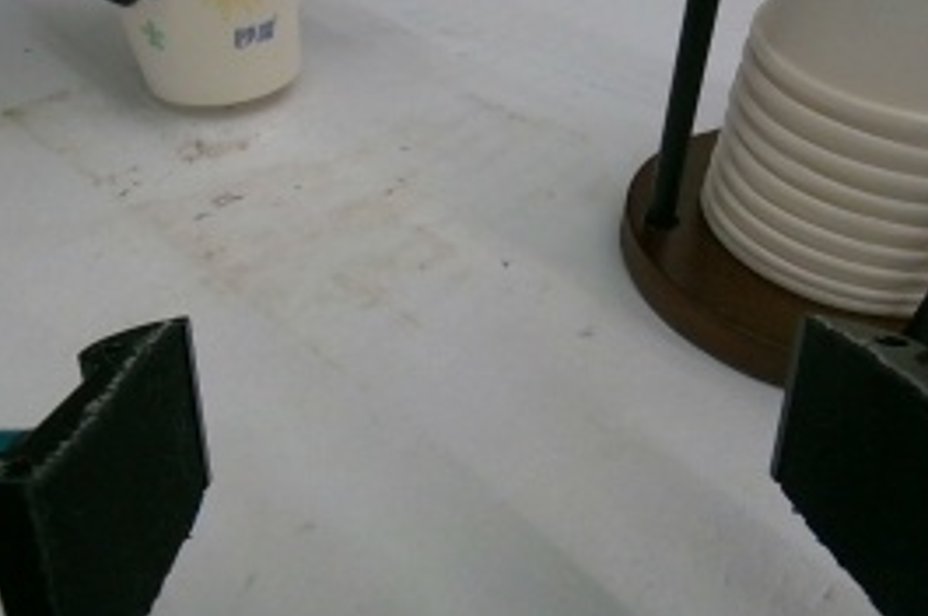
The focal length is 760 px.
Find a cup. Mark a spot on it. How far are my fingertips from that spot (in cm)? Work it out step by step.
Where the fingertips would meet: pixel (490, 446), depth ≈ 11.2 cm
Cup: pixel (211, 29), depth ≈ 22.8 cm
Ahead = object depth - fingertip depth = 22.8 - 11.2 = 11.6 cm
Right of the fingertips ≈ -7.4 cm
Down from the fingertips ≈ -11.9 cm
Distance = √(ahead² + right² + down²) = √(11.6² + (-7.4)² + (-11.9)²) = 18.2 cm
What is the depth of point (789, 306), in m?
0.17
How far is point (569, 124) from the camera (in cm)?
25.1
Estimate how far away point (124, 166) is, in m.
0.23
